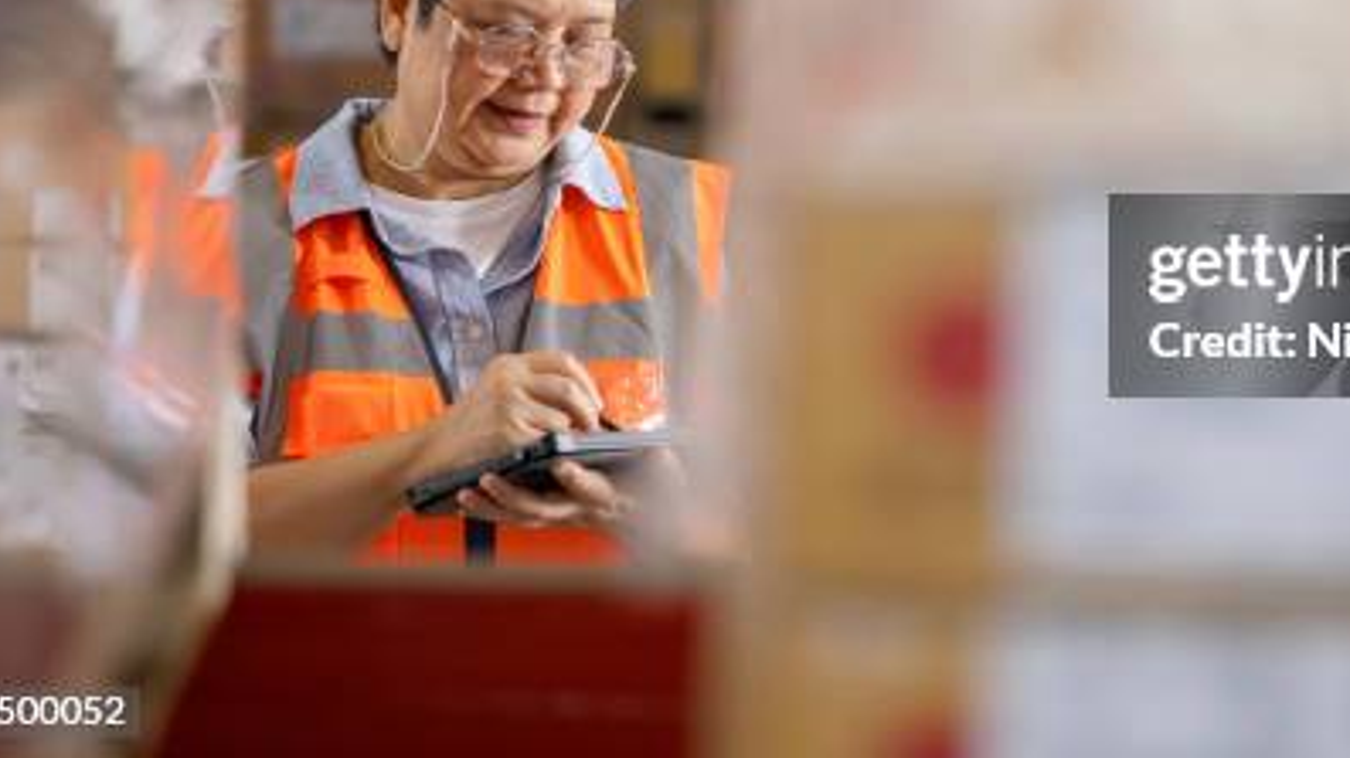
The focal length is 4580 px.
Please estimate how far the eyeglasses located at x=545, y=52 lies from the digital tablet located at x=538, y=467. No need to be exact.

1 foot.

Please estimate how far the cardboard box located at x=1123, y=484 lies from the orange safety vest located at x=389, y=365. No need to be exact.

5 feet.

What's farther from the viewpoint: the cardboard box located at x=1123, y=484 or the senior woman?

The senior woman.

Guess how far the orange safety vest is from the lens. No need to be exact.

11 feet.

